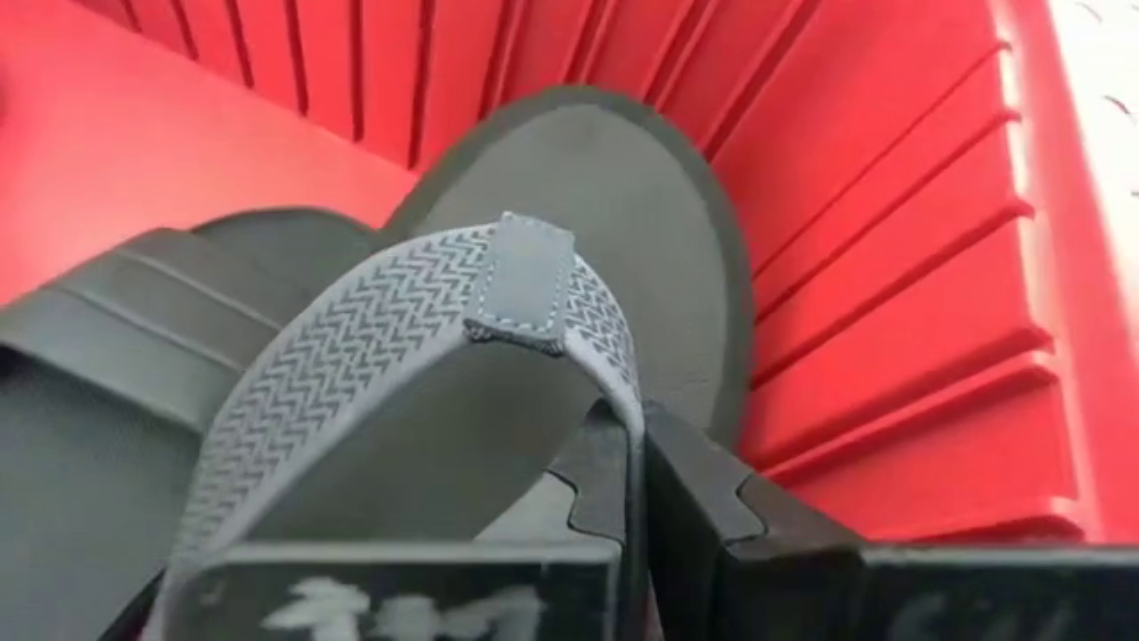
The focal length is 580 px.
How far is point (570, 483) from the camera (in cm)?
7.1
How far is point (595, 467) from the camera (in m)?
0.075
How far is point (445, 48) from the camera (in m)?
0.234
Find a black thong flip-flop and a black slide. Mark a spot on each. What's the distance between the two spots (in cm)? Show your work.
Black thong flip-flop: pixel (536, 198), depth ≈ 17.4 cm
Black slide: pixel (107, 339), depth ≈ 17.4 cm
Difference in the image plane ≈ 13.8 cm
Depth difference = 17.4 - 17.4 = 0.0 cm
Straight-line distance = √(difference in the image plane² + depth difference²) = √(13.8² + 0.0²) = 13.8 cm
